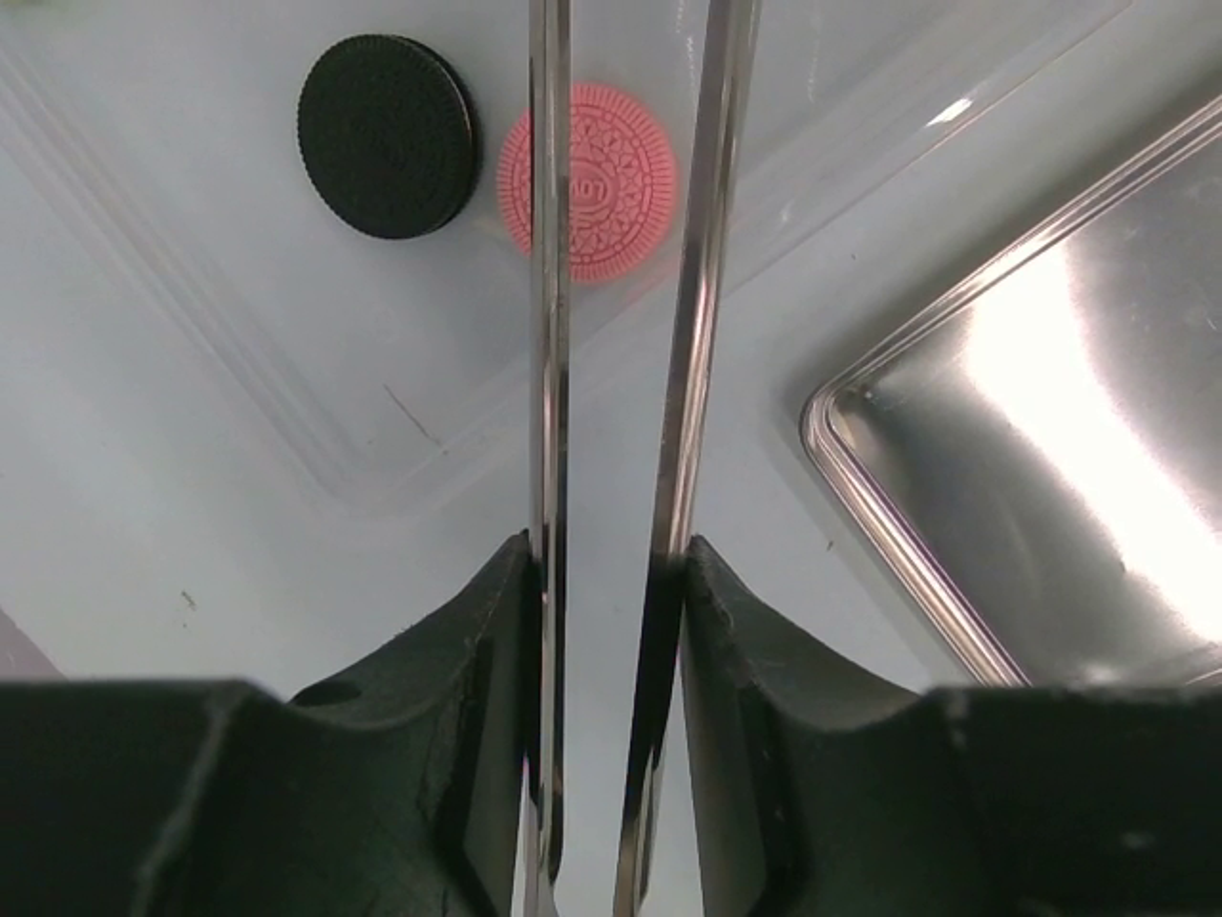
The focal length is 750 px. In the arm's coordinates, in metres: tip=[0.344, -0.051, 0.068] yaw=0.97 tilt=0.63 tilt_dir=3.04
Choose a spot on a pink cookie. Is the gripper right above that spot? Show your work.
Pink cookie: pixel (621, 186)
Going straight down, the gripper lands at: (677, 469)
Error right in the image ≈ -0.013 m
Error up in the image ≈ 0.070 m
Image right, in the arm's axes = (cos(yaw), sin(yaw)) = (cos(0.97), sin(0.97)) = (0.565, 0.825)
Image up, in the arm's axes = (-sin(yaw), cos(yaw)) = (-0.825, 0.565)
Move = error right · image right + error up · image up = -0.013 · (0.565, 0.825) + 0.070 · (-0.825, 0.565) = (-0.065, 0.029) m
New position = tip + move = (0.344, -0.051) + (-0.065, 0.029) = (0.279, -0.022) m
Distance to move = √((-0.065)² + 0.029²) = 0.071 m
Lined up (within 0.02 m)? 0.071 ≥ 0.02, so no
